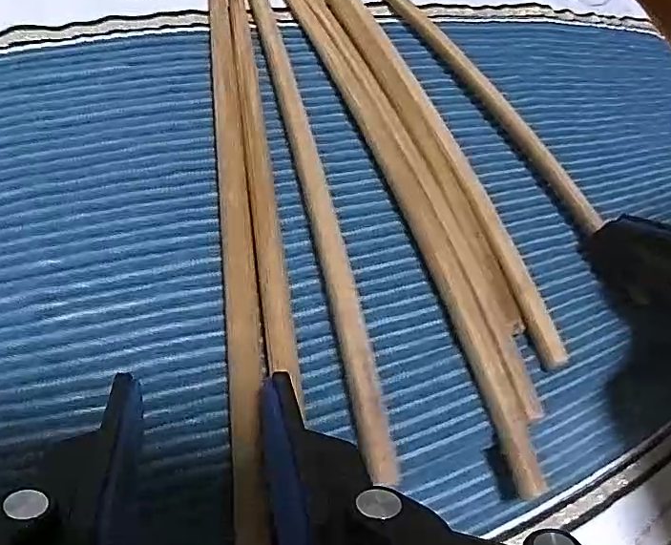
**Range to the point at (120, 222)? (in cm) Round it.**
The depth is 14 cm.

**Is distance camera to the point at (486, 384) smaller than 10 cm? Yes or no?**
no

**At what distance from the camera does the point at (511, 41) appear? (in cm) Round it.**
Close to 25 cm.

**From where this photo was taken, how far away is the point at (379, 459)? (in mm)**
Close to 131 mm.

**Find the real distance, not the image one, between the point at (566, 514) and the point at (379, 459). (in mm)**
Somewhere around 66 mm.

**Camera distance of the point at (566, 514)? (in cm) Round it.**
Estimated at 15 cm.

